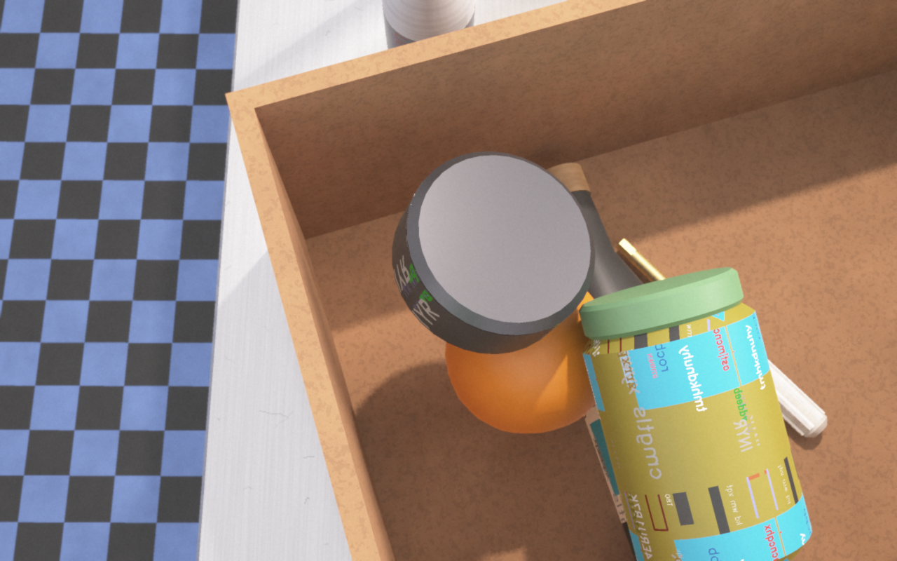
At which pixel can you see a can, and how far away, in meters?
(492, 252), 0.429 meters

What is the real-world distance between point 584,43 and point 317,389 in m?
0.205

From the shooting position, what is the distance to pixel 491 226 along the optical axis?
434 millimetres

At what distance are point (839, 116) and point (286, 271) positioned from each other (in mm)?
380

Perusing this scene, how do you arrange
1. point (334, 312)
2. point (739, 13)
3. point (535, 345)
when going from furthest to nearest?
point (334, 312) > point (739, 13) > point (535, 345)

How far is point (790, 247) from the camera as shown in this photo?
599 millimetres

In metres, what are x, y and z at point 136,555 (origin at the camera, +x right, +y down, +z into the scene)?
(-0.384, 0.339, 1.263)

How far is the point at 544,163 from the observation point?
0.602 meters

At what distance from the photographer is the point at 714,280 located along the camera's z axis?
1.372ft

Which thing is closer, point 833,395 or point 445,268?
point 445,268

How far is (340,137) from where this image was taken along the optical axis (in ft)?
1.610

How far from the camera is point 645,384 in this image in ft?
1.364

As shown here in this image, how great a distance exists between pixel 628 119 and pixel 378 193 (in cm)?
14.8

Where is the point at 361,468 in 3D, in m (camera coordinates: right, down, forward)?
(-0.039, 0.083, 0.457)

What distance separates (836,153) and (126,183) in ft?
3.428

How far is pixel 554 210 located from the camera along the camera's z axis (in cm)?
44.6

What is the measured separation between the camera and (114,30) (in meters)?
1.483

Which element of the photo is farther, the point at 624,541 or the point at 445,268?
the point at 624,541
